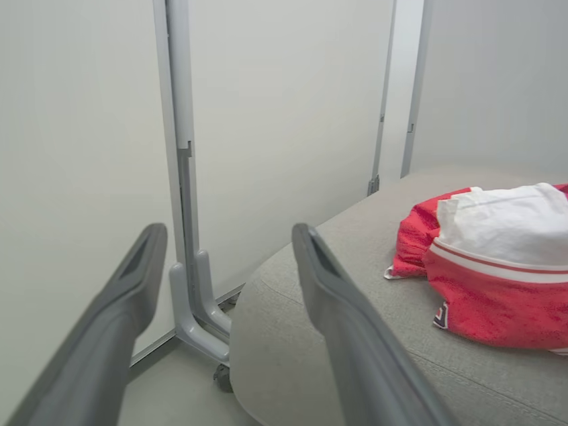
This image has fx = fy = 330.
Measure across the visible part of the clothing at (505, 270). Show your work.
True size ~ 16.1 cm
Opposite edges: (501, 189), (510, 347)
Size in the image = sqrt((510 - 501)**2 + (347 - 189)**2) = 158 px
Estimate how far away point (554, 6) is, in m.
0.967
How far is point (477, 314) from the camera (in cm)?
32.6
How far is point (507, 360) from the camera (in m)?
0.306
